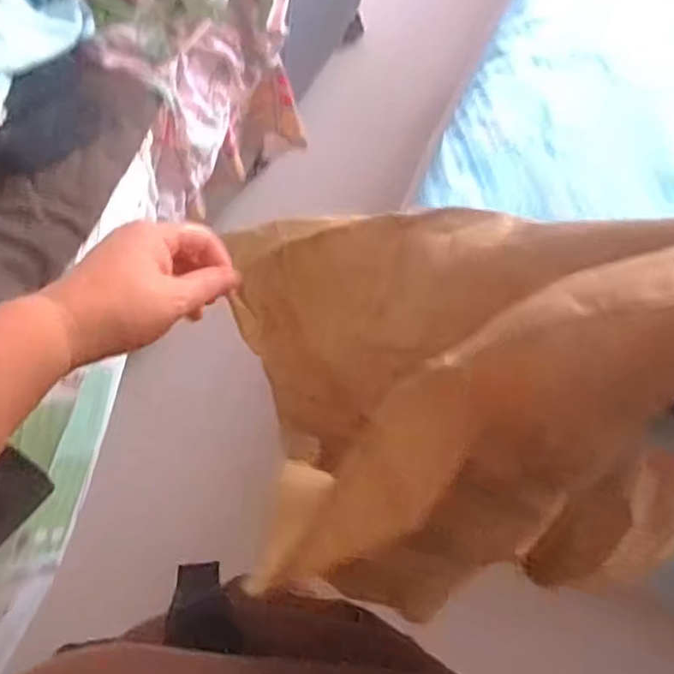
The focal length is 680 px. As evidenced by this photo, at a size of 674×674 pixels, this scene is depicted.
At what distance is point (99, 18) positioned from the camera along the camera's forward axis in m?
0.796

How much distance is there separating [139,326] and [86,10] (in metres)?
0.629

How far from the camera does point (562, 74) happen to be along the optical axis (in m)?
1.038

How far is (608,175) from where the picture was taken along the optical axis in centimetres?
97.4

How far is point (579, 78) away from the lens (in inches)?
40.96

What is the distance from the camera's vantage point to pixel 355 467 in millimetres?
294

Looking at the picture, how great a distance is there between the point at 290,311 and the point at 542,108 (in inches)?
23.01

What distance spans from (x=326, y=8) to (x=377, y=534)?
145.9 centimetres

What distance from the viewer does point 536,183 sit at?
961 mm

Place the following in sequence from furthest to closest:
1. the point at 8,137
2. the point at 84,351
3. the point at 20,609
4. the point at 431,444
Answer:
1. the point at 20,609
2. the point at 8,137
3. the point at 84,351
4. the point at 431,444

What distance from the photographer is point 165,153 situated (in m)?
0.921

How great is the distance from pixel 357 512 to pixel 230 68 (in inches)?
32.75

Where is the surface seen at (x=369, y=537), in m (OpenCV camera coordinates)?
(0.012, 0.082, 0.295)

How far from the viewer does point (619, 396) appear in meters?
0.336

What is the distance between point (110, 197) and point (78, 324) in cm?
50.5

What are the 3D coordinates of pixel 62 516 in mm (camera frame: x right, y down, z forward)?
(-368, 240, 900)

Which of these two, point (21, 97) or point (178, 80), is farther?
point (178, 80)

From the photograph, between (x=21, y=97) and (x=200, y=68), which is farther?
(x=200, y=68)

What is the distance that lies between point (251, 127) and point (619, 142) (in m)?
0.680

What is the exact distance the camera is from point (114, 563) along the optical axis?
1.400 meters

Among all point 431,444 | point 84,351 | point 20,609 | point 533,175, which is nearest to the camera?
point 431,444

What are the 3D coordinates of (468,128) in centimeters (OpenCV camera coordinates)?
(19.3, -31.0, 100.8)

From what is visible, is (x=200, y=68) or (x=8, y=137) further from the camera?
(x=200, y=68)
